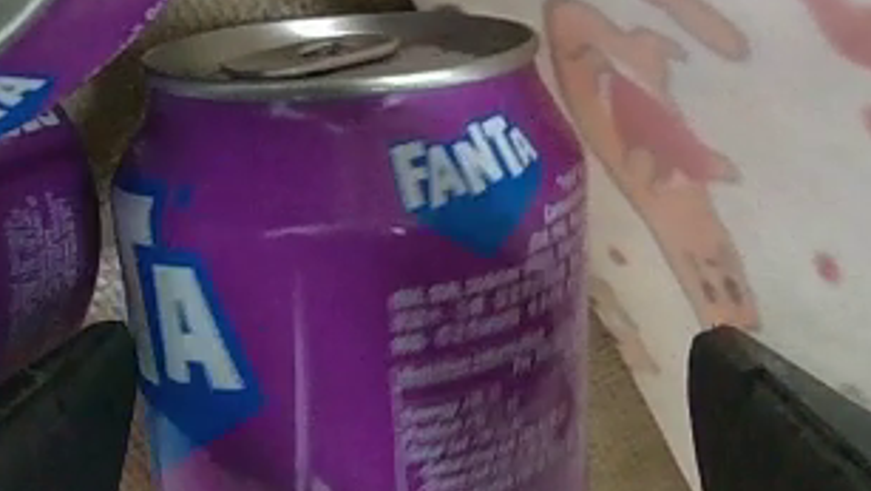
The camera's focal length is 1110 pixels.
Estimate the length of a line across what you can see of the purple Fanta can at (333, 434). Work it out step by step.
Real span ≈ 5.5 cm
Opposite edges: (151, 446), (579, 419)
Apparent span = √((579 - 151)² + (446 - 419)²) = 429 px
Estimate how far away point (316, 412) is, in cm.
12.6
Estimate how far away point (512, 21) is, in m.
0.141
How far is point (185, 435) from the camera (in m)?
0.136
